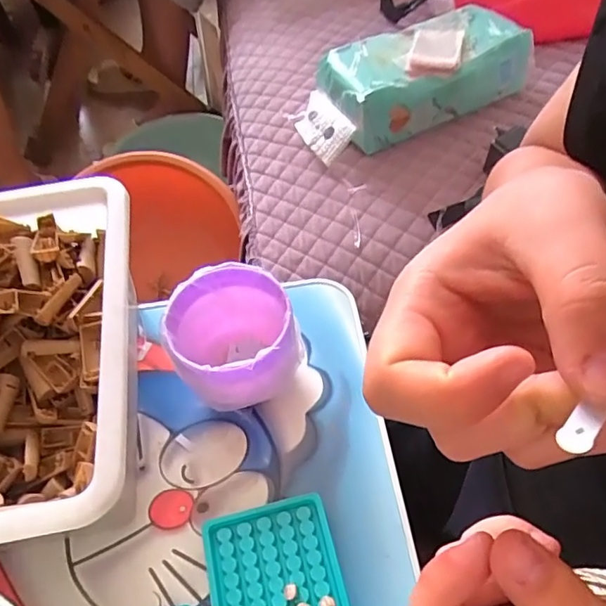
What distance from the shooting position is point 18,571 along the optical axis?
41.2 cm

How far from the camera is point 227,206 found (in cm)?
93.0

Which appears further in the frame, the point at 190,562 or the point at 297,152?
the point at 297,152

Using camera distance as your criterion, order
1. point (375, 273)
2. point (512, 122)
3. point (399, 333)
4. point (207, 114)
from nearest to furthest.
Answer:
1. point (399, 333)
2. point (375, 273)
3. point (512, 122)
4. point (207, 114)

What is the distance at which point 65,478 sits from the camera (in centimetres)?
40.5

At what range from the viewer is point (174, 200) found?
943 mm

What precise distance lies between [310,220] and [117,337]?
15.51 inches

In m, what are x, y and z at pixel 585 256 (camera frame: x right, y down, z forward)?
(0.074, -0.012, 0.139)

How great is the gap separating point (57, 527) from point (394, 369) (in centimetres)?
28.0

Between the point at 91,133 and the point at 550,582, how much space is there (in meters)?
1.817

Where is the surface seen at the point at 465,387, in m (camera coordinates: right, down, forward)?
(0.041, 0.022, 0.132)

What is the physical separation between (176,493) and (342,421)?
0.158 m

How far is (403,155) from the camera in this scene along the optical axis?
791mm

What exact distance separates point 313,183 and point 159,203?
12.05 inches

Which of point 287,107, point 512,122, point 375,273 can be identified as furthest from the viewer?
point 287,107

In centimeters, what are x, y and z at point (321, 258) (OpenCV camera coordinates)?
(2.5, -5.5, 70.3)

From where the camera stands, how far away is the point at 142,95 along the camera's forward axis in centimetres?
161.1

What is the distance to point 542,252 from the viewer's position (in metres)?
0.150

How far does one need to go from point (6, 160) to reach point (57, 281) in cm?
112.4

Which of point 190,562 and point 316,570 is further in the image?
point 190,562

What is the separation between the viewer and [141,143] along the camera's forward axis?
4.835 feet

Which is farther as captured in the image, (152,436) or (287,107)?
(287,107)

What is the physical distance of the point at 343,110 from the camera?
2.565 feet
